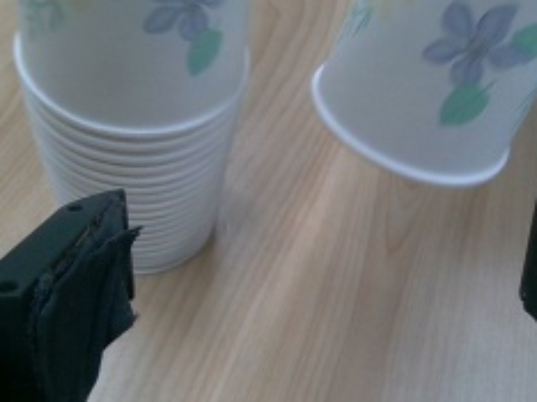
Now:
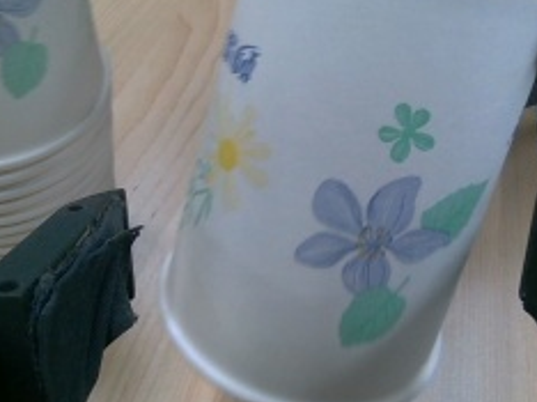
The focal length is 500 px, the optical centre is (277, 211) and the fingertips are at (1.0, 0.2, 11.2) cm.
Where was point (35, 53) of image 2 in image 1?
[214, 39]
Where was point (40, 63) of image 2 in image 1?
[215, 47]
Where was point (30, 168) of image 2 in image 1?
[182, 138]
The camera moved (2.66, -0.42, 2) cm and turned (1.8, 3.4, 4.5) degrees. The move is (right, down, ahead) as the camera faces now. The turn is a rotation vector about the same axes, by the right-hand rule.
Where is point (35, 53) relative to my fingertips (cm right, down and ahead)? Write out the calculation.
Match in image 1: (214, 39)
Lens distortion: small
Without the rotation = (214, 39) rotated by (-1.8, -3.4, -4.5) degrees = (172, 61)
Shift in x = 172 − 35 = 137 px
Pixels from centre = 172 − 277 = -105 px
Depth = (focal length × move right − pixels from centre × move ahead) ÷ shift = (500 × 2.66 − (-105) × 2) ÷ 137 = (1330 − (-210)) ÷ 137 = 1540 ÷ 137 = 11.2 cm
Right of the camera = (x − centre x) × depth ÷ focal length = (35 − 277) × 11.2 ÷ 500 = -5.4 cm
Down from the camera = (y − centre y) × depth ÷ focal length = (53 − 211) × 11.2 ÷ 500 = -3.5 cm
From the fingertips = (right, down, depth) − fingertips = (-5.4, -3.5, 11.2) − (1.0, 0.2, 11.2) = (-6.4, -3.7, 0.0) cm
Between the fingers? no
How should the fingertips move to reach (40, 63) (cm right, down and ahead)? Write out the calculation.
Match in image 1: (215, 47)
Lens distortion: small
Without the rotation = (215, 47) rotated by (-1.8, -3.4, -4.5) degrees = (173, 69)
Shift in x = 173 − 40 = 133 px
Pixels from centre = 173 − 277 = -104 px
Depth = (focal length × move right − pixels from centre × move ahead) ÷ shift = (500 × 2.66 − (-104) × 2) ÷ 133 = (1330 − (-208)) ÷ 133 = 1538 ÷ 133 = 11.6 cm
Right of the camera = (x − centre x) × depth ÷ focal length = (40 − 277) × 11.6 ÷ 500 = -5.5 cm
Down from the camera = (y − centre y) × depth ÷ focal length = (63 − 211) × 11.6 ÷ 500 = -3.4 cm
From the fingertips = (right, down, depth) − fingertips = (-5.5, -3.4, 11.6) − (1.0, 0.2, 11.2) = (-6.5, -3.6, 0.4) cm
Between the fingers? no
